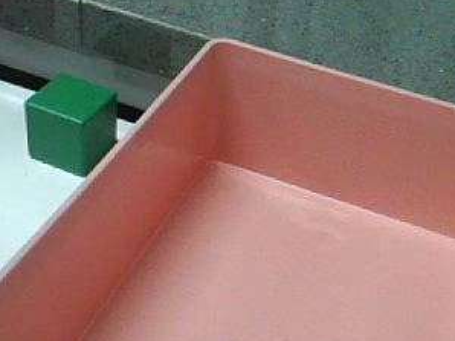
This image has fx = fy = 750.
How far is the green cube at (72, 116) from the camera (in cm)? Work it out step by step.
Real size ≈ 6.5 cm
Edge pixels: (55, 165), (85, 81)
Size in the image = √((85 − 55)² + (165 − 81)²) = 89 px
Distance = focal length × real size / size in the image = 750 × 6.5 / 89 = 54.8 cm
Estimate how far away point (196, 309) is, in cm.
46.3
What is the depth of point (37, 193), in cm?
53.7
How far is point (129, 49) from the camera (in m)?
0.564
